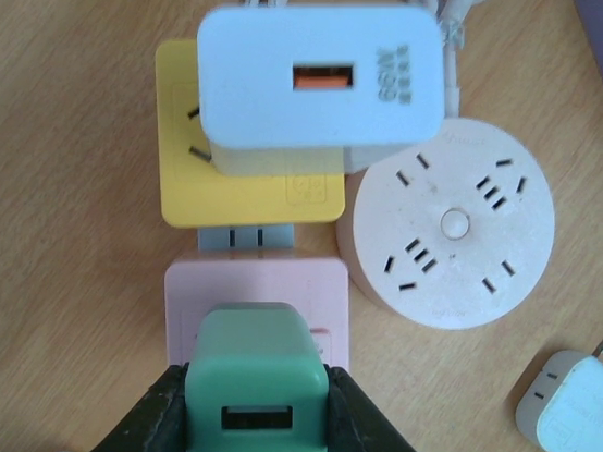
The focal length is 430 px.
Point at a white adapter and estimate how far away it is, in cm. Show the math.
Pixel: (305, 83)
Opposite edges: (199, 91), (443, 87)
Apparent span = √((443 − 199)² + (91 − 87)²) = 244 px
Real span ≈ 5.0 cm
Distance from the camera = focal length × real span ÷ apparent span = 430 × 5.0 ÷ 244 = 8.8 cm
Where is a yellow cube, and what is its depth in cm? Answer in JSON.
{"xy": [200, 197], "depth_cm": 13.3}
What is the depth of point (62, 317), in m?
0.215
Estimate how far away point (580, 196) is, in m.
0.234
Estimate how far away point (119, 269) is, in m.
0.216
